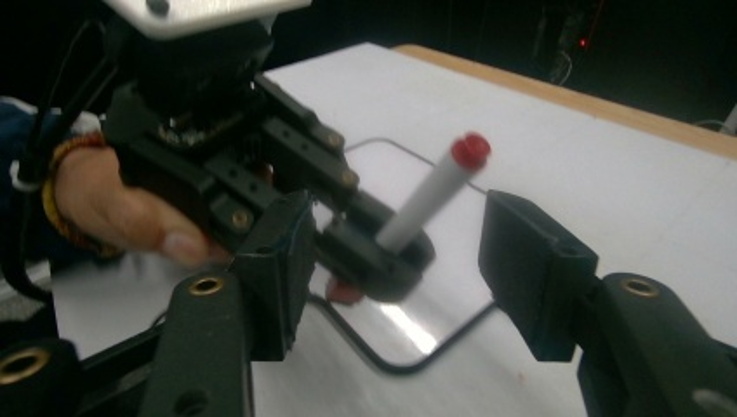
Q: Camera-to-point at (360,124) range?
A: 41.6cm
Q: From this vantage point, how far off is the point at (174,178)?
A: 13.6cm
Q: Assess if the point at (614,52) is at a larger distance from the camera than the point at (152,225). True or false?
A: true
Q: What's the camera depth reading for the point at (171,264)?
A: 25.9cm
